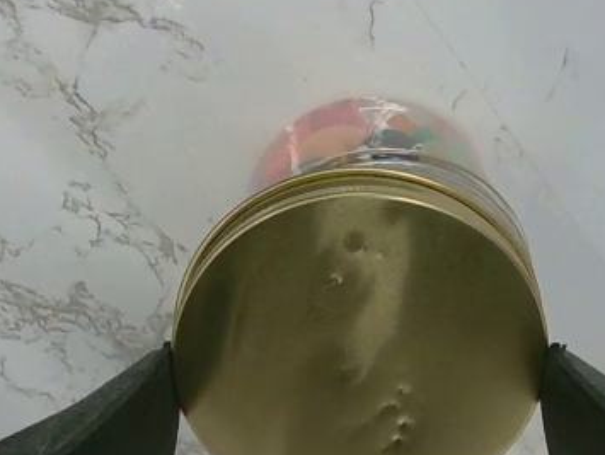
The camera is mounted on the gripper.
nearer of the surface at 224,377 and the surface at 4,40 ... The surface at 224,377.
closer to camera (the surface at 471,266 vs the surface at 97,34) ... The surface at 471,266.
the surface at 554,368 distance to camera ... 0.131 m.
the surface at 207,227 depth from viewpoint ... 0.231 m.
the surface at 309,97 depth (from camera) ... 0.211 m.
